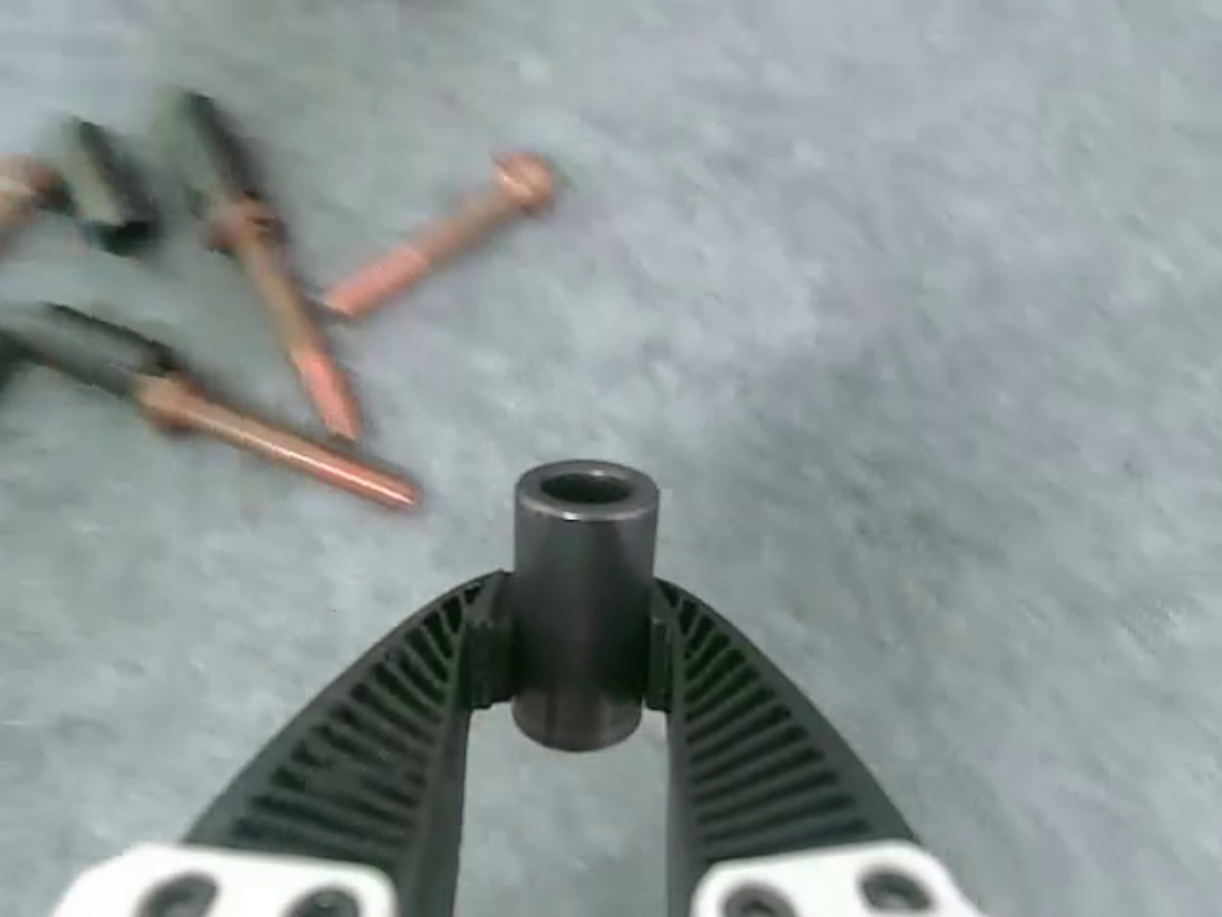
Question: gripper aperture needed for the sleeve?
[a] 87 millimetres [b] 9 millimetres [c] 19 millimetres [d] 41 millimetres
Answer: [c]

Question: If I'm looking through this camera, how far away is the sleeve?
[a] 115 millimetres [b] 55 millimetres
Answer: [a]

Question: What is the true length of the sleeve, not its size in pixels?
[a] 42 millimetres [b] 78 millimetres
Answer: [a]

